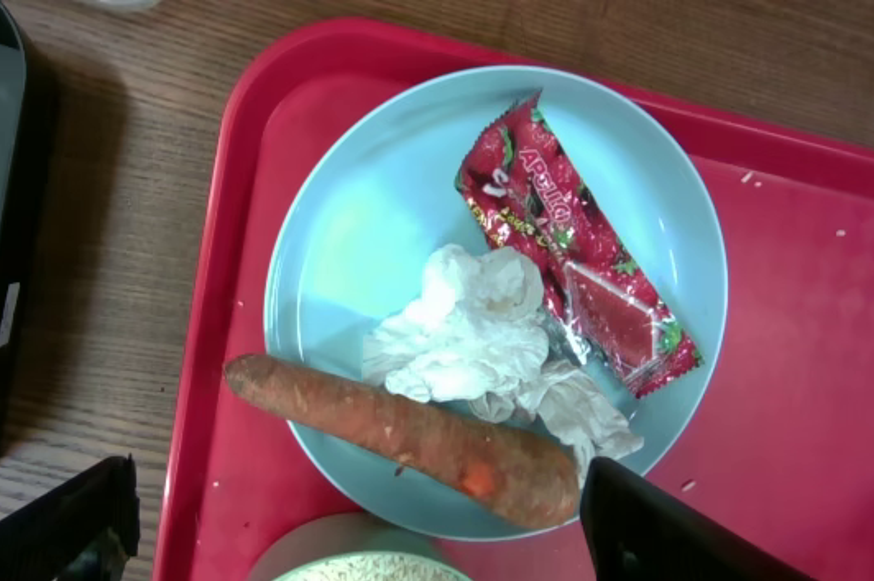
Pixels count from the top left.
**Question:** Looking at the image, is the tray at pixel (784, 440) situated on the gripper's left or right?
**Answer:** Right.

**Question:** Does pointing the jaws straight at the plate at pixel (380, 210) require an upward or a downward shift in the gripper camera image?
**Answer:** Up.

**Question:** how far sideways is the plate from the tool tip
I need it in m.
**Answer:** 0.007 m to the right.

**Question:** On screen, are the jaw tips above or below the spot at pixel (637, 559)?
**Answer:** Above.

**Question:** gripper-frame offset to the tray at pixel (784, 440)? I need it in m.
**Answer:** 0.202 m to the right, 0.101 m down and 0.127 m forward.

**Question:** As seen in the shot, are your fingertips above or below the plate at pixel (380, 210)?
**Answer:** Below.

